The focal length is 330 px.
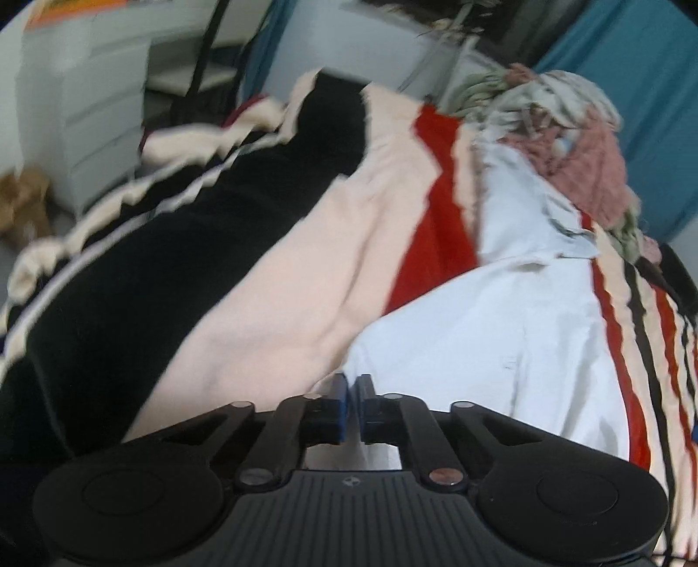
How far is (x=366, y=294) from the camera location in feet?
0.725

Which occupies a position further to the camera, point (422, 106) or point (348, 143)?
point (422, 106)

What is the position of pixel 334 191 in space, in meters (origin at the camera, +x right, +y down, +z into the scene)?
(-0.014, -0.098, 0.270)

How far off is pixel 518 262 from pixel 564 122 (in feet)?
3.790

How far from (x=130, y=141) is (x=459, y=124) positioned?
117.8 centimetres

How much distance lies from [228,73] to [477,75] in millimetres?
1145

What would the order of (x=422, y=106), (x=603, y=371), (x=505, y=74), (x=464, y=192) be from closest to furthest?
(x=603, y=371) → (x=464, y=192) → (x=422, y=106) → (x=505, y=74)

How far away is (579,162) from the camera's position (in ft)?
2.982

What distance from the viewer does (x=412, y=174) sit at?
1.093ft

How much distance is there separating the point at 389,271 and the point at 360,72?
172.7 cm

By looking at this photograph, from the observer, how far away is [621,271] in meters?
0.571

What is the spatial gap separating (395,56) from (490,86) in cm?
56.1

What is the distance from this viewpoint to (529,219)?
38.6 centimetres

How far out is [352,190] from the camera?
0.281 metres

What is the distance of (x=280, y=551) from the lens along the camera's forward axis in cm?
4.1

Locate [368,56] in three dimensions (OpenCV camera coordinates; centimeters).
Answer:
(9.5, -132.7, 137.5)

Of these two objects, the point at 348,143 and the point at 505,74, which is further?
the point at 505,74

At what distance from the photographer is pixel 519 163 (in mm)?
470

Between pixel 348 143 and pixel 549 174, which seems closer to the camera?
pixel 348 143

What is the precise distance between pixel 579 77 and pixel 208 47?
5.126ft

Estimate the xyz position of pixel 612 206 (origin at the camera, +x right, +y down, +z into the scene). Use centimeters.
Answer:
(110.5, -41.5, 99.6)

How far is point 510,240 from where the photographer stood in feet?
1.120

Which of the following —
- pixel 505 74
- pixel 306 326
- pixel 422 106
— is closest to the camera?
pixel 306 326
